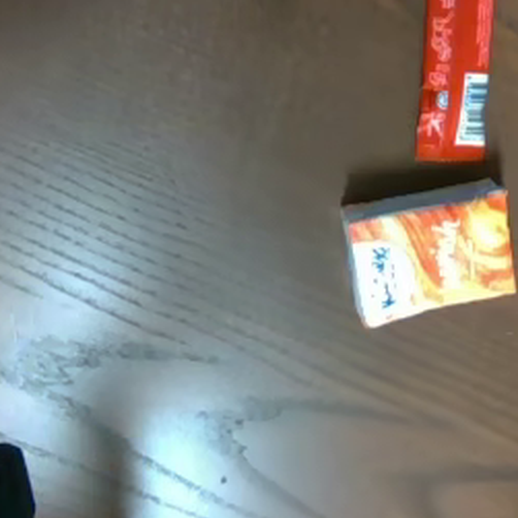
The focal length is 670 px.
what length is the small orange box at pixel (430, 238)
Approx. 0.074 metres
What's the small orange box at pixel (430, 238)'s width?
Approx. 0.052 metres
